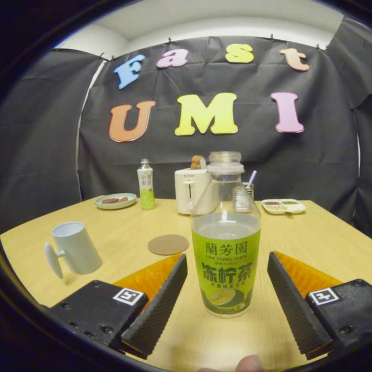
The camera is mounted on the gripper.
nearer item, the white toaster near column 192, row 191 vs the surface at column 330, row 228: surface at column 330, row 228
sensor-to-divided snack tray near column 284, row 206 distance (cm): 47.1
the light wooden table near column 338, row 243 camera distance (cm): 21.9
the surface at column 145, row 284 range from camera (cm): 9.3
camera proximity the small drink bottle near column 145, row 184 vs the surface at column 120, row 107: small drink bottle near column 145, row 184
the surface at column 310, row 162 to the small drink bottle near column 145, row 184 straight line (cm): 74.6
